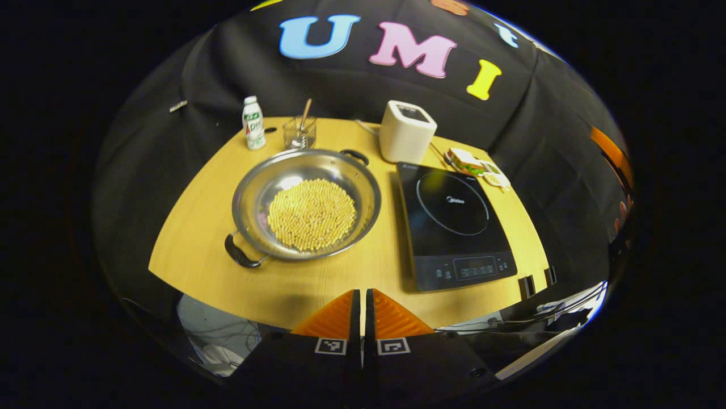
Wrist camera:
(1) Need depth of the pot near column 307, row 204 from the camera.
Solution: 0.347 meters
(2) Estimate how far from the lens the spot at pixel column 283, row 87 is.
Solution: 0.548 meters
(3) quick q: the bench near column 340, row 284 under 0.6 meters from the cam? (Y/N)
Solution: Y
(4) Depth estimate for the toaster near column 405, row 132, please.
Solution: 0.409 meters
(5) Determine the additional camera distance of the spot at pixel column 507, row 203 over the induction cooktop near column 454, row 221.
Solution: 0.166 meters
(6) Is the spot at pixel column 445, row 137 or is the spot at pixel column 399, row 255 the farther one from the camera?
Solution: the spot at pixel column 445, row 137
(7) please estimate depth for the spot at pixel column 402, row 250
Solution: 0.325 meters
